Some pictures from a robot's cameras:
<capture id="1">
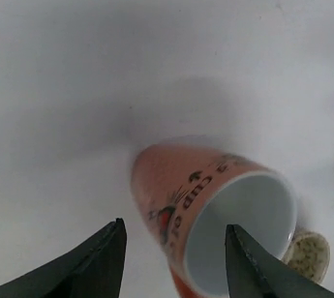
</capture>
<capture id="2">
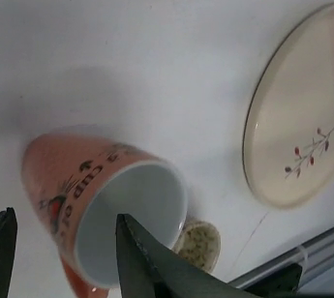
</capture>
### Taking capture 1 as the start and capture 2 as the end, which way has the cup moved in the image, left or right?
Left

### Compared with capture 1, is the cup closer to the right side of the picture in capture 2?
No

